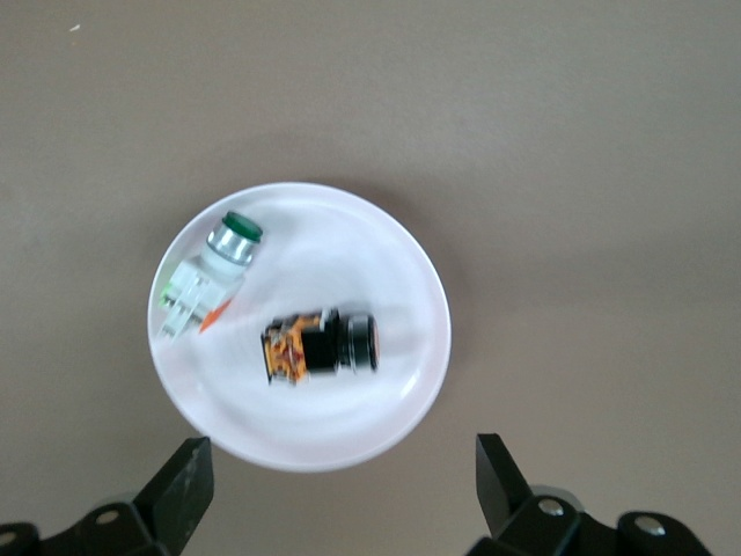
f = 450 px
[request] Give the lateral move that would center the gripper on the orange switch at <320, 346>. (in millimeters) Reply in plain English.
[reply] For the fingers to line up with the orange switch at <320, 346>, the hand should shift 19mm left.
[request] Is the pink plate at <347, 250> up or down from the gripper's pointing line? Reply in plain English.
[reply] For pointing at the pink plate at <347, 250>, the required vertical shift in the gripper frame is up.
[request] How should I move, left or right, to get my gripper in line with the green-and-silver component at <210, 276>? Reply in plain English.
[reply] The green-and-silver component at <210, 276> lies to the gripper's left.
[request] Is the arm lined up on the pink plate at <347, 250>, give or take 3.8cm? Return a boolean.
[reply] false
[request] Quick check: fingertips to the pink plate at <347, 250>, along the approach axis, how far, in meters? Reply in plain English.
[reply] The along-axis distance from the fingertips to the pink plate at <347, 250> works out to 0.117m.
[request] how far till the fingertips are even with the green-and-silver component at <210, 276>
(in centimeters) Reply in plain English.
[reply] Only counting the approach direction, the green-and-silver component at <210, 276> is forward of the fingertip plane by 9.4cm.
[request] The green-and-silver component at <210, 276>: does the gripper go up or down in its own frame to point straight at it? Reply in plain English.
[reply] To aim directly at the green-and-silver component at <210, 276>, the end effector must shift, in its own frame, up.
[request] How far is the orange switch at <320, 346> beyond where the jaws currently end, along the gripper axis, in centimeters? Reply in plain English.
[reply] To be level with the orange switch at <320, 346>, the gripper must still advance 10.1cm.
